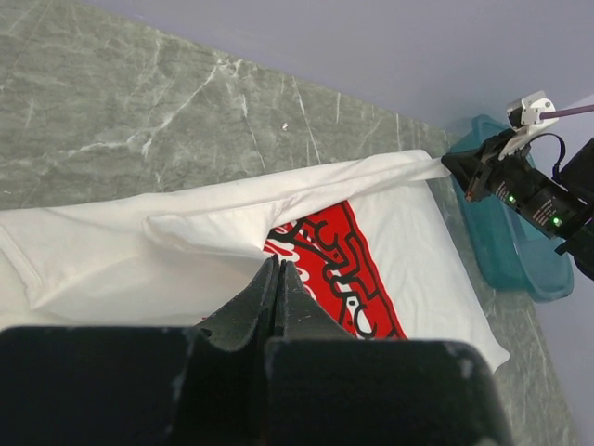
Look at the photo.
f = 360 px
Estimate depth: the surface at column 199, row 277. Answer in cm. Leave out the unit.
34.7

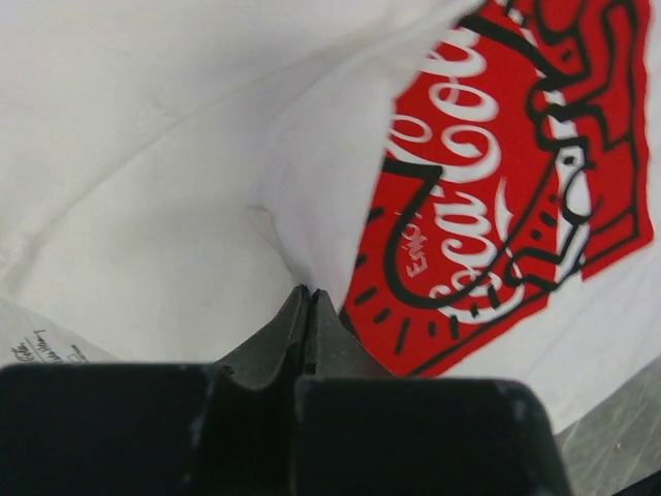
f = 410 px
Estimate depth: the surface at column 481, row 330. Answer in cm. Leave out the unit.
27.7

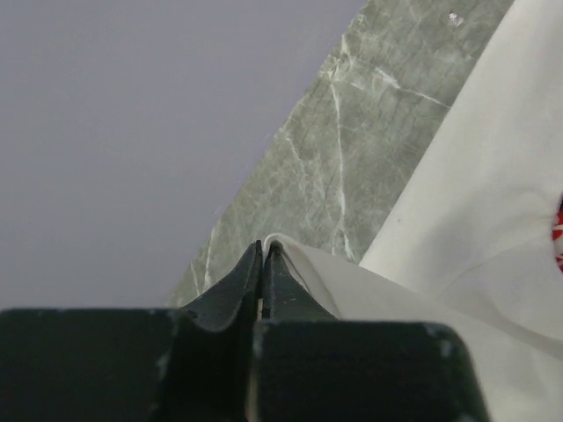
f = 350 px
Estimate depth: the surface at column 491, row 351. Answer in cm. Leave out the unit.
21.3

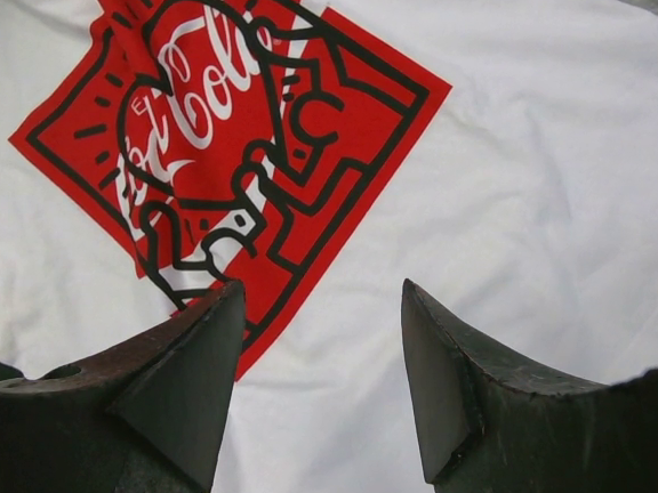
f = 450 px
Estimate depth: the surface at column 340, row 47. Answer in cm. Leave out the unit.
30.9

